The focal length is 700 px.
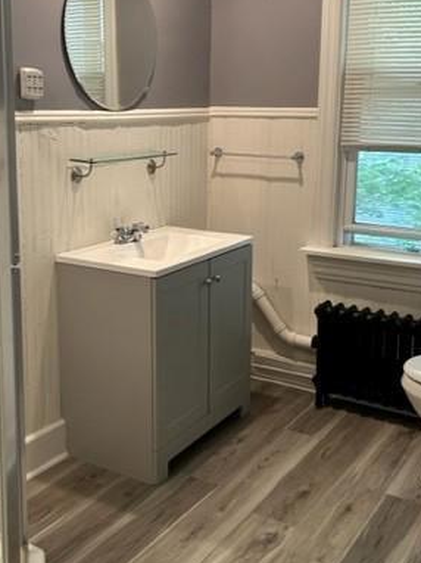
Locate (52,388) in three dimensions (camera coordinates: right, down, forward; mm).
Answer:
(-625, 419, 2796)

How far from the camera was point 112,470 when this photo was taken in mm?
2766

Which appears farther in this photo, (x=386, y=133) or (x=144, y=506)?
(x=386, y=133)

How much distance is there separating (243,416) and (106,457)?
2.42 feet

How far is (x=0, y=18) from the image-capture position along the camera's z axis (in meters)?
1.47

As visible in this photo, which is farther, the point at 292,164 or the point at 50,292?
the point at 292,164

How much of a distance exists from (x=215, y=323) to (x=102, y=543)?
95 centimetres

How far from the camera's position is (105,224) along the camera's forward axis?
9.61 ft

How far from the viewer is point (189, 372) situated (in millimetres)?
2767

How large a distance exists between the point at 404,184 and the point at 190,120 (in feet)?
3.51

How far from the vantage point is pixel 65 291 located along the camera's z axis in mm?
2714

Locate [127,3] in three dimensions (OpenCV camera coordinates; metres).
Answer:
(-0.35, -1.17, 2.89)

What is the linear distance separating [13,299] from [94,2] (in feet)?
4.81

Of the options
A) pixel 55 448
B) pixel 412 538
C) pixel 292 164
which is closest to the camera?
pixel 412 538

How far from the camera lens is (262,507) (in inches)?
100

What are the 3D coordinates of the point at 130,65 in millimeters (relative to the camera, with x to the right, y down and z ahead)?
(-343, -923, 2945)

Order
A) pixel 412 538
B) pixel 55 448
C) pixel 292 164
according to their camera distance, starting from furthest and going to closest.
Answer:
1. pixel 292 164
2. pixel 55 448
3. pixel 412 538

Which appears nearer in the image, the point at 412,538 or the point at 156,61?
the point at 412,538

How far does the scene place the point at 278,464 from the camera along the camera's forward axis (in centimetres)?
284

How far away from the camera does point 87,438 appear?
2.80 meters

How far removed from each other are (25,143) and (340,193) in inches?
60.5

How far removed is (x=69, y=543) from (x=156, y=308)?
0.82m

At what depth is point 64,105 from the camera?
2638mm
